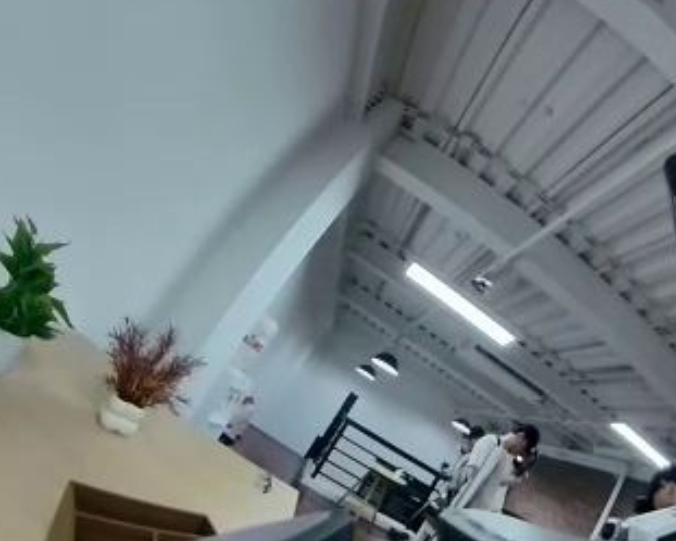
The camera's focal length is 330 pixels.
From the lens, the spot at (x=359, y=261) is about 396.9 centimetres away.
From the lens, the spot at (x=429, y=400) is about 426.7 centimetres away.
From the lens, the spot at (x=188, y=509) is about 52.8 centimetres away.
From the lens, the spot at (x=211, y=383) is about 194.4 centimetres away.
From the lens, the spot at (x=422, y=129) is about 229.0 centimetres away.
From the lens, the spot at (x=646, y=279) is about 178.1 centimetres away.
